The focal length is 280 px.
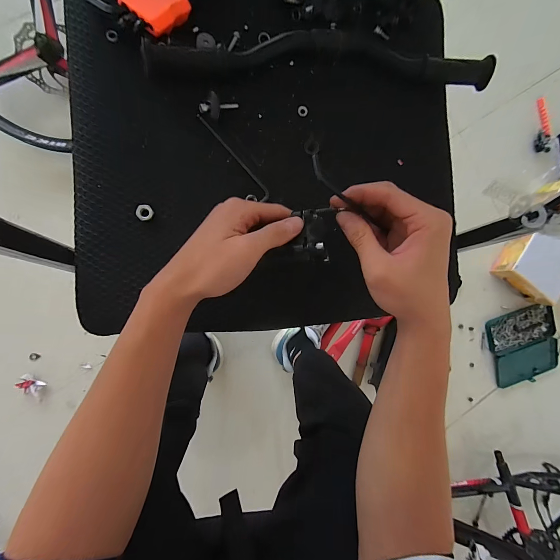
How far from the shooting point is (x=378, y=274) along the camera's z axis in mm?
216

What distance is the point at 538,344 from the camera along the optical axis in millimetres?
937

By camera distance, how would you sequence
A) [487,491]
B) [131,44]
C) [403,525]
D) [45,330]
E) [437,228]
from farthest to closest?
[487,491] > [45,330] > [131,44] > [403,525] > [437,228]

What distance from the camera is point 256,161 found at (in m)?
0.33

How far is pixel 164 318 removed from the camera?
0.703ft

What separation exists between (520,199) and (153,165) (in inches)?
15.65

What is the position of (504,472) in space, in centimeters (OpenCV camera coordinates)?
(70.5, 60.4, 87.2)

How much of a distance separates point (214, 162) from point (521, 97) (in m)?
1.12

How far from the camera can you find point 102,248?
29.9cm

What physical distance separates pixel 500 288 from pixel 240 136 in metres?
0.98

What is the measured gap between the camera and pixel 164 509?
35.1 cm

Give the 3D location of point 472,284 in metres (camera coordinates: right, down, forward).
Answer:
(0.624, 0.015, 0.900)

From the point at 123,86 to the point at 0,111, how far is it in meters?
0.58

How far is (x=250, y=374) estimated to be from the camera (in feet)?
2.60

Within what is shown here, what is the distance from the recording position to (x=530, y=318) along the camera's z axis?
0.93 metres

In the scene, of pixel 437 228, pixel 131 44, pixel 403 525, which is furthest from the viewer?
pixel 131 44

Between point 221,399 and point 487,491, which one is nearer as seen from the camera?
point 221,399

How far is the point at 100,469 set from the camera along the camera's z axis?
0.654 ft

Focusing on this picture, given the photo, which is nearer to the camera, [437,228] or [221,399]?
[437,228]

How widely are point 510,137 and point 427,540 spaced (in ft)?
3.87

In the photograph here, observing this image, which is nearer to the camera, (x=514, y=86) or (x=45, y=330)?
(x=45, y=330)

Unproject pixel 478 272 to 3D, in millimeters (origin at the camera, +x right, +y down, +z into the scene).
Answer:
(640, -24, 900)

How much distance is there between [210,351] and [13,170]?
2.077 ft
